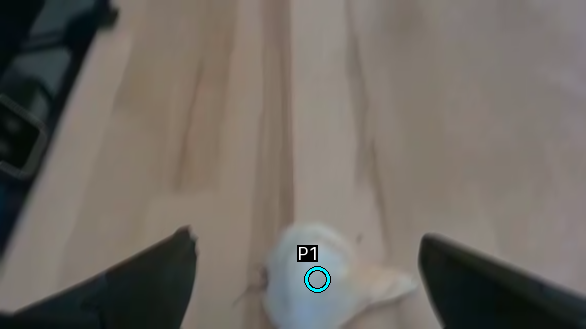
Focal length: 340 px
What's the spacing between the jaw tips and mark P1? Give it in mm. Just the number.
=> 29
